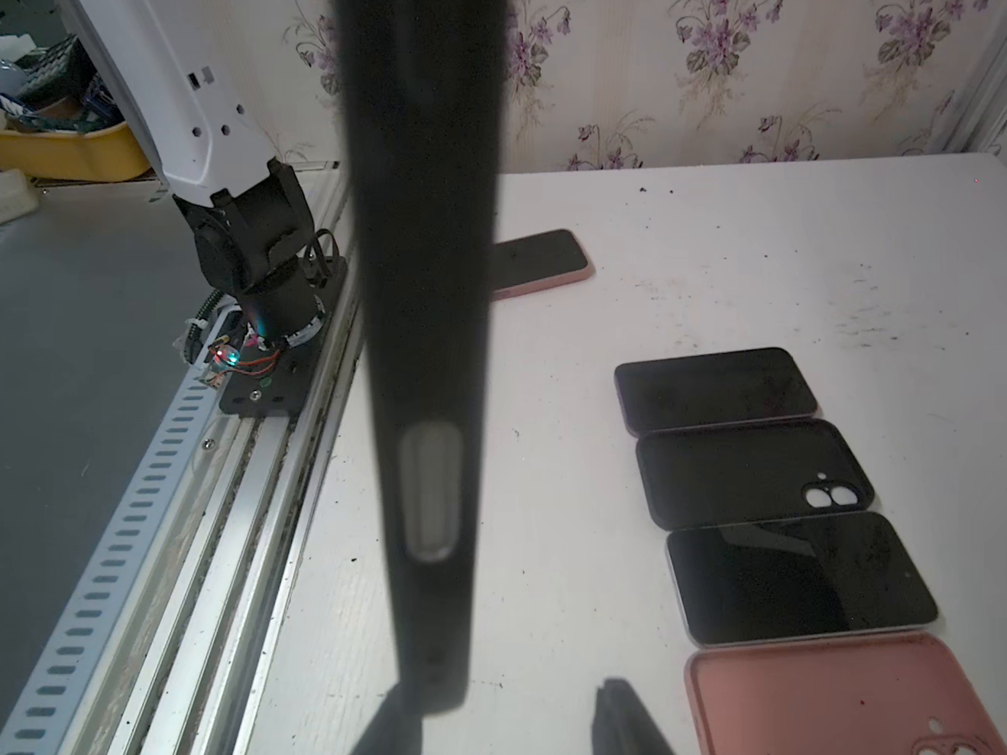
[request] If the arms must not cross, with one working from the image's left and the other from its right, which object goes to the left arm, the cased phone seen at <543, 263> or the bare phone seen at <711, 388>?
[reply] the cased phone
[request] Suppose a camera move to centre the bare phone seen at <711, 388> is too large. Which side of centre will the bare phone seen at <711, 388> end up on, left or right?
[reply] left
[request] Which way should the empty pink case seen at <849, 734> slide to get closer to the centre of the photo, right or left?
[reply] left
